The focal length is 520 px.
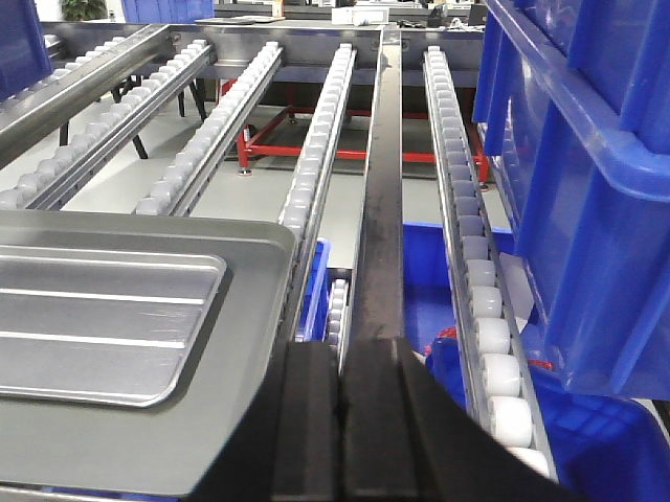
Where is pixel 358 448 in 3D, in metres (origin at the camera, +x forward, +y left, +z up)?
(0.078, -0.004, -0.032)

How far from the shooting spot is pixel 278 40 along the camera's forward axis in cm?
107.5

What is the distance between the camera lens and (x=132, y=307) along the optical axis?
0.383 metres

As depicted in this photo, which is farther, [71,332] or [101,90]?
[101,90]

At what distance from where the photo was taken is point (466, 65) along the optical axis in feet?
3.505

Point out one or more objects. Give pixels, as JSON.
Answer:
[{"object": "similar deep blue crate", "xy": [586, 157]}]

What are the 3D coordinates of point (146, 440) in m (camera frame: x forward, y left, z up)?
(0.287, 0.103, -0.113)

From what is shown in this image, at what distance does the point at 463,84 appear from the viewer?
1049 millimetres

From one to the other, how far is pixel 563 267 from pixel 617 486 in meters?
0.776

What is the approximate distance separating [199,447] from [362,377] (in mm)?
219

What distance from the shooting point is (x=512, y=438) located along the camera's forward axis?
31.5 centimetres

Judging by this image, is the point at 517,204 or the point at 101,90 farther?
the point at 101,90

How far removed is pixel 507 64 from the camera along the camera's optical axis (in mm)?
520

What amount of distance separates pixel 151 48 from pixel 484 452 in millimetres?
1078

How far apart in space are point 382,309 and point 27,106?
57.1 cm

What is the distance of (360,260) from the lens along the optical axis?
0.433 meters

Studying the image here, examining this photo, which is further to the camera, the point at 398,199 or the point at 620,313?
the point at 398,199

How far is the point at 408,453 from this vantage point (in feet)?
0.250
